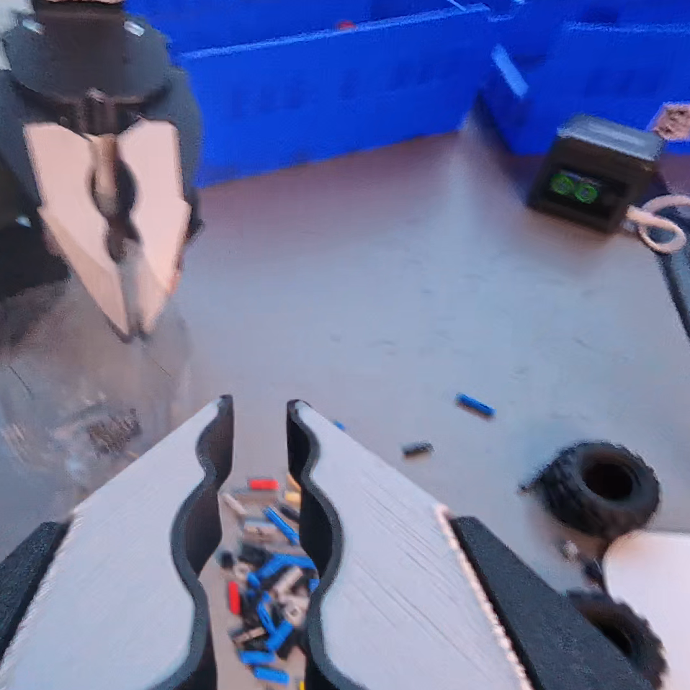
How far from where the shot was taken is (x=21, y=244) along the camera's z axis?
0.400m

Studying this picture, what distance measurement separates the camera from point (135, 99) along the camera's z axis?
0.908 ft

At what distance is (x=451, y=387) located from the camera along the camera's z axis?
0.381 m

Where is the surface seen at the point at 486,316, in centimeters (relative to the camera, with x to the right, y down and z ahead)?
(9.4, -1.3, 43.3)

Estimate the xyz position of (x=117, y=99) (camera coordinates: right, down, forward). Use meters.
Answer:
(-0.103, -0.104, 0.274)

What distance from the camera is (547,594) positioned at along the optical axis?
0.081 metres

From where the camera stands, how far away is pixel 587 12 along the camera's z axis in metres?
0.713

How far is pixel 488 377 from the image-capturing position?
39.1cm

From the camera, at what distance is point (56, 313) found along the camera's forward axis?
0.209m

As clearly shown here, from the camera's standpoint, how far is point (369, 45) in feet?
1.594

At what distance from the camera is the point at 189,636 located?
0.067m
